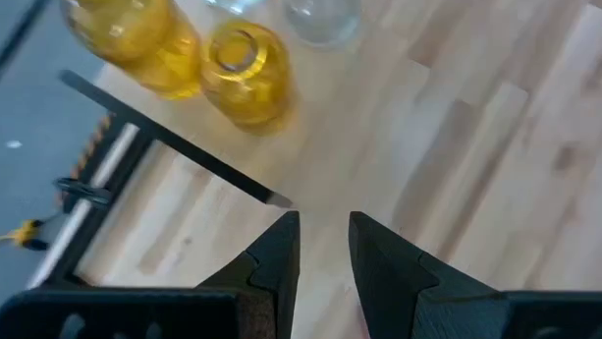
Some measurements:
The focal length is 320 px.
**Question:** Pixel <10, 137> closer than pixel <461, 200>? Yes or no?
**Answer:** No.

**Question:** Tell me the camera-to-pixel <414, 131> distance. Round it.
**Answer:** That's 41 centimetres.

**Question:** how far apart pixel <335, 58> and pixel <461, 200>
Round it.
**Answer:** Straight line: 25 centimetres.

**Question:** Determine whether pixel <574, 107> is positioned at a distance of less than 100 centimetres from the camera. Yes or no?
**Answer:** Yes.

